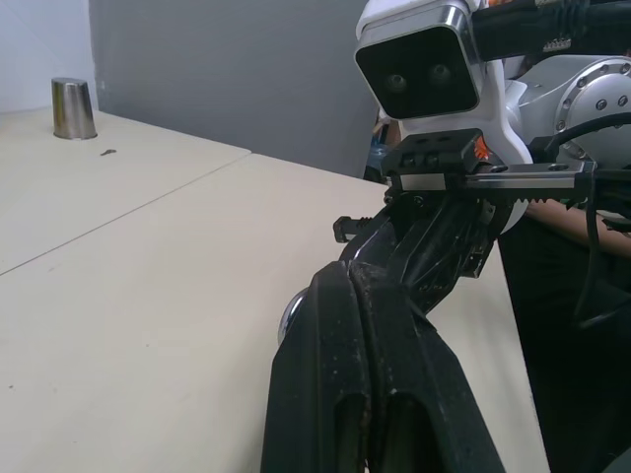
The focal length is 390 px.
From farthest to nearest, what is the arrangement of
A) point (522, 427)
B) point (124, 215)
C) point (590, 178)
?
point (124, 215) > point (522, 427) > point (590, 178)

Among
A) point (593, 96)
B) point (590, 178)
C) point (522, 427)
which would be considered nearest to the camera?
point (590, 178)

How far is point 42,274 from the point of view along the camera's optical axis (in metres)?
0.290

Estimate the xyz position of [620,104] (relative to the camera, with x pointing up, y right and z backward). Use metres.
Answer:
(0.066, 0.151, -0.190)

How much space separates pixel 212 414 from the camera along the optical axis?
21.3 centimetres

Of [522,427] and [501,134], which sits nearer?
[501,134]

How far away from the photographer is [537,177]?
0.420 ft

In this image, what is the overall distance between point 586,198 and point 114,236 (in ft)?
1.154

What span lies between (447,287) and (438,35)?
7.9 cm

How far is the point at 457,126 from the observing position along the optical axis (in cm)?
14.9

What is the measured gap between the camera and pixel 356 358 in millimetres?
62

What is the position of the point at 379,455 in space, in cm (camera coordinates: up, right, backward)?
(-3.5, 1.0, -6.2)

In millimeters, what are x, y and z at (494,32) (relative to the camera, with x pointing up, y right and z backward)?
(63, 54, -116)

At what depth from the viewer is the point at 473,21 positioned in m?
0.117

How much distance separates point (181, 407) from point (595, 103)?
0.886 ft

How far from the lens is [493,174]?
136mm

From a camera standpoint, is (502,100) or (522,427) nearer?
(502,100)

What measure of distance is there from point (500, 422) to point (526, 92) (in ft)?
0.643

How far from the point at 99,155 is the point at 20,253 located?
0.251 meters

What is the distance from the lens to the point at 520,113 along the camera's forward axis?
20.4cm

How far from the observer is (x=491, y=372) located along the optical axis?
27.4 cm

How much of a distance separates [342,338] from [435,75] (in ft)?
0.329

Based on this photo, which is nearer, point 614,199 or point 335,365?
point 335,365
